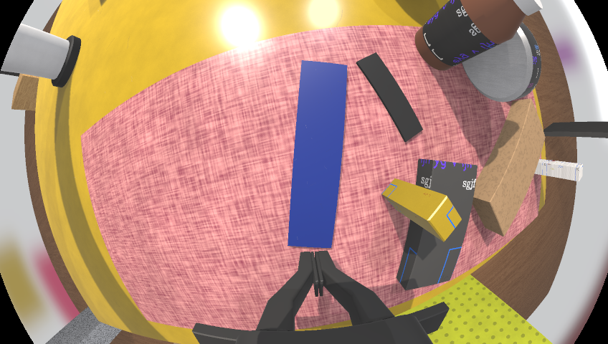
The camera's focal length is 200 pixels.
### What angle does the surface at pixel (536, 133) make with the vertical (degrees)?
90°.

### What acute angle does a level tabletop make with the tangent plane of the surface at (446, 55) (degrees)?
90°.

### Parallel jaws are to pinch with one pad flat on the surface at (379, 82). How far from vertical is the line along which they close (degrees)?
0°.

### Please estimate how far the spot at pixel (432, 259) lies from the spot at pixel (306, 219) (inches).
4.5 inches.

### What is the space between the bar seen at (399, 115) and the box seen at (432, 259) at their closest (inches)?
0.7 inches.

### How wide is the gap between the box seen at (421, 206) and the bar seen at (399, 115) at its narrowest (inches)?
1.2 inches.

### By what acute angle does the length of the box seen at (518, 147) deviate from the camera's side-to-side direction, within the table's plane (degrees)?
48°.

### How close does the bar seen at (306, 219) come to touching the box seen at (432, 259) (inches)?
2.6 inches.

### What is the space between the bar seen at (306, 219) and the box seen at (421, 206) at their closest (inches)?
1.4 inches.

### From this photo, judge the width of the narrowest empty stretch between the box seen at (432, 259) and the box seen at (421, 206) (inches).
0.2 inches.

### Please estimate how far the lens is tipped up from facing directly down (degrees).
6°.

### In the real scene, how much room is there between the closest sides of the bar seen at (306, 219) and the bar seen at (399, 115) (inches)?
0.4 inches.

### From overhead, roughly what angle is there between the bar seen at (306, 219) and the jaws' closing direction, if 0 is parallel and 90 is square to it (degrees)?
84°.

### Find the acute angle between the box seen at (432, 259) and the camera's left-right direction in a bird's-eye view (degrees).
87°.

